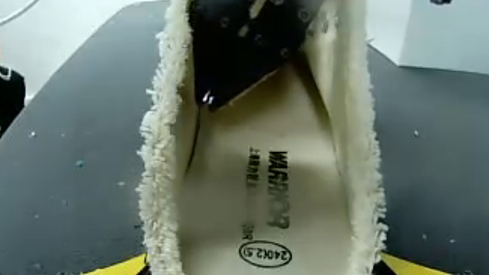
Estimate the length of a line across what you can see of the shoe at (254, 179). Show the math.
Physical size ≈ 6.9 cm
Edge pixels: (143, 179), (379, 179)
Size in pixels = 379 − 143 = 236 px
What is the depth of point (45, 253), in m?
0.114
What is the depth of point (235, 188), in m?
0.118
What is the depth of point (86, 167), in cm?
16.4
